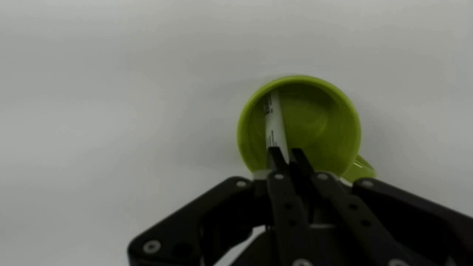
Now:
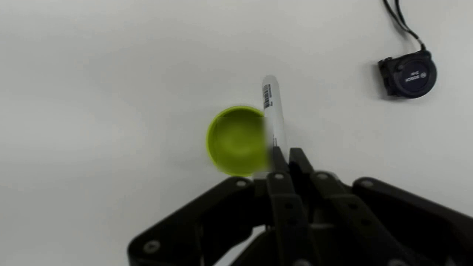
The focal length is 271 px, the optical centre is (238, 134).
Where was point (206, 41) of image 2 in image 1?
out of view
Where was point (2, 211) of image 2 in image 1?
out of view
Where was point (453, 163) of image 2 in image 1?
out of view
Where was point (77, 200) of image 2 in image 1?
[64, 200]
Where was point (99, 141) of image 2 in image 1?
[84, 125]
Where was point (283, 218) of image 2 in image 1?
on the gripper
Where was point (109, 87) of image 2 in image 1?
[90, 49]
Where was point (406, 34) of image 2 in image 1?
out of view
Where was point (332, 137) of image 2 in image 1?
[420, 119]
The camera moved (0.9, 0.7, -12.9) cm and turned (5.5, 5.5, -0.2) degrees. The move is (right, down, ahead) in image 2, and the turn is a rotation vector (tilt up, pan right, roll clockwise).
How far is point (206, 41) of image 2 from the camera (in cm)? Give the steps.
Match in image 1: out of view, so can't triangulate
Estimated depth ≈ 39.5 cm
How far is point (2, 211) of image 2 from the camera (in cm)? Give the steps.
Match in image 1: out of view, so can't triangulate
Estimated depth ≈ 44.8 cm
